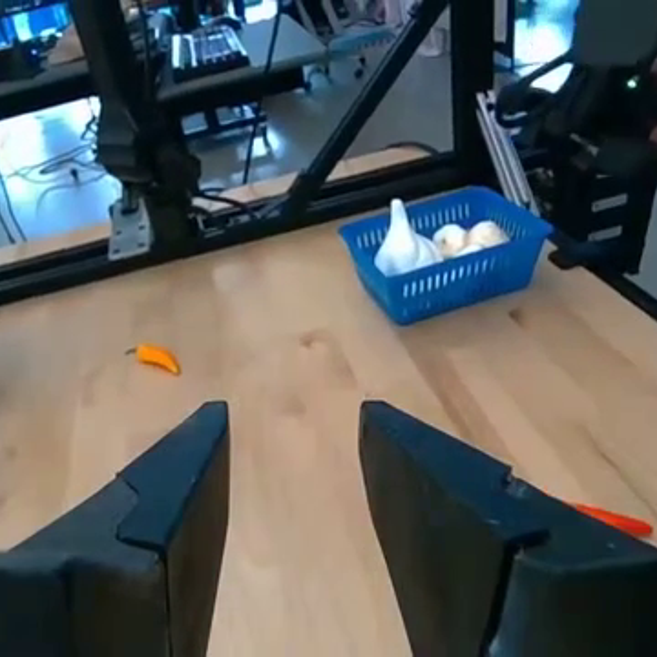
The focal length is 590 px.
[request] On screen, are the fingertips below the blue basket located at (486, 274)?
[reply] Yes.
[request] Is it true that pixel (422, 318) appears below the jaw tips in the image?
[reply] No.
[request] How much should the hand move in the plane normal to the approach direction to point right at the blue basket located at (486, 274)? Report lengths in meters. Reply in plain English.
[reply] To center the blue basket located at (486, 274) on the tool axis, the gripper moves 0.189 m to the right and 0.066 m down.
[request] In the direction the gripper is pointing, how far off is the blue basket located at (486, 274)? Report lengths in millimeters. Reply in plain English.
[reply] For the fingertips to be even with the blue basket located at (486, 274), the arm must advance 385 mm.
